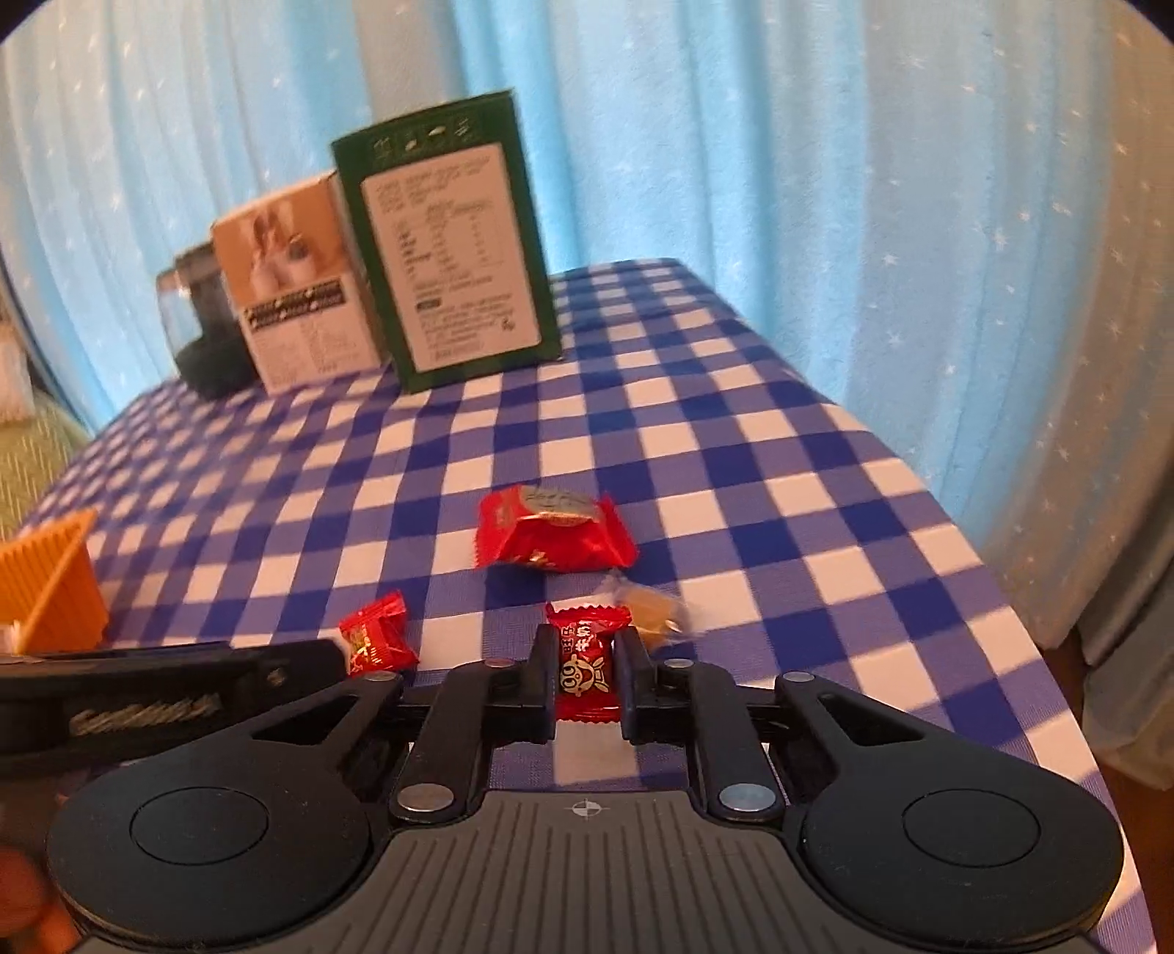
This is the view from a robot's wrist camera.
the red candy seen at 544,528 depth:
0.226 m.
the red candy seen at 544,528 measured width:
0.035 m.
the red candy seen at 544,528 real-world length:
0.065 m.
